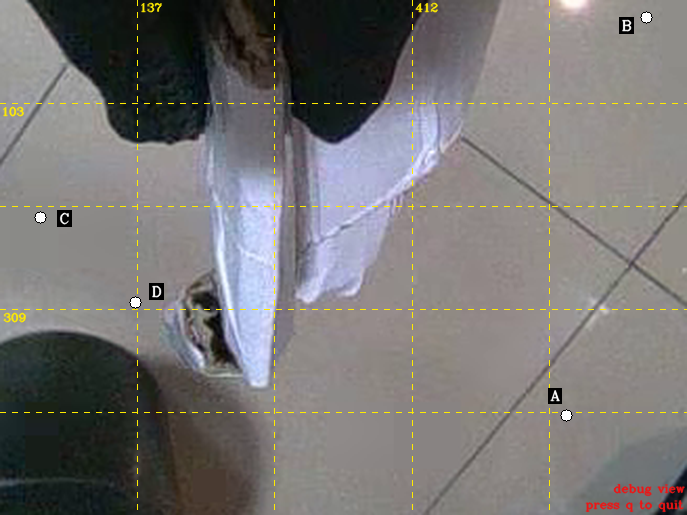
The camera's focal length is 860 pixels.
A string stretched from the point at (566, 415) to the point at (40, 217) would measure 57.1 cm.
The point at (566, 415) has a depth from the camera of 92.9 cm.
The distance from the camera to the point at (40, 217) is 70.8 cm.
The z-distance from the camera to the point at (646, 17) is 78.1 cm.
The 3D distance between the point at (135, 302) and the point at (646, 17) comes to 53.3 cm.
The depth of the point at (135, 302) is 75.9 cm.
